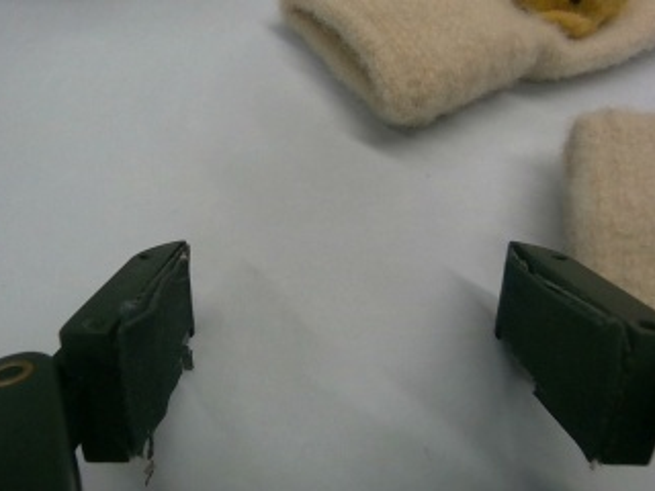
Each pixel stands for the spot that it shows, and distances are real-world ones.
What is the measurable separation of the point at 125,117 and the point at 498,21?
116mm

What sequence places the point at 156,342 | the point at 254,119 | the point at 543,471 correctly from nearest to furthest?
the point at 156,342 < the point at 543,471 < the point at 254,119

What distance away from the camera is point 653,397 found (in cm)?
6.4

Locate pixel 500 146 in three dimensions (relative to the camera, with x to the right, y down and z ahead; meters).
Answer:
(0.052, -0.030, 0.136)

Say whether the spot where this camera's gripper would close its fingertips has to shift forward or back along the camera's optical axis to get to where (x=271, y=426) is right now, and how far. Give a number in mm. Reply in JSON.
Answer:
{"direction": "back", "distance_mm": 18}

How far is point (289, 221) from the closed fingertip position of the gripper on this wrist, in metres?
0.020

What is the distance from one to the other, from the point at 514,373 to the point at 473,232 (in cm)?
3.7

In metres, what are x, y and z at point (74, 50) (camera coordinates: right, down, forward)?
(-0.088, -0.068, 0.151)

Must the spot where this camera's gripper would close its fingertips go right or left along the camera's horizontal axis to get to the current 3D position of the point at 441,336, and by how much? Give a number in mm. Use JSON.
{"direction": "right", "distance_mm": 23}

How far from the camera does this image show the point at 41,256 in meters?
0.112

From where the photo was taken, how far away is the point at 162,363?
2.90 inches

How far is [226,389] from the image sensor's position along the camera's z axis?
0.322 feet

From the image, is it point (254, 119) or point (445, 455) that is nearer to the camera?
point (445, 455)

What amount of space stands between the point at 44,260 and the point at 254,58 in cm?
9.3

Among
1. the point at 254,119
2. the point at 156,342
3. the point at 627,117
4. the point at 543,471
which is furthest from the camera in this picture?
the point at 254,119

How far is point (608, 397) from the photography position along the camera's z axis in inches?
2.56

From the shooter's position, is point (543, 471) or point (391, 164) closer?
point (543, 471)

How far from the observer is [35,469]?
45 millimetres

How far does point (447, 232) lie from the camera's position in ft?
0.395

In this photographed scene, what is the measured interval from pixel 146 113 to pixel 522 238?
0.384 feet

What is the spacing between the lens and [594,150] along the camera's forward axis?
4.29 inches

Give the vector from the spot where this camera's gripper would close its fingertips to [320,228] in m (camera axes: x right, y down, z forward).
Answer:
(-0.006, -0.011, 0.006)

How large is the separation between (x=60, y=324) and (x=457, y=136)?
121 mm

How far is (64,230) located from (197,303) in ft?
0.143

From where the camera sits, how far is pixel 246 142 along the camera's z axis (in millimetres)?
133

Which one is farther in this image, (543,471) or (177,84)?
(177,84)

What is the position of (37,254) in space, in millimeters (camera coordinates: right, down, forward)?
(-76, 2, 112)
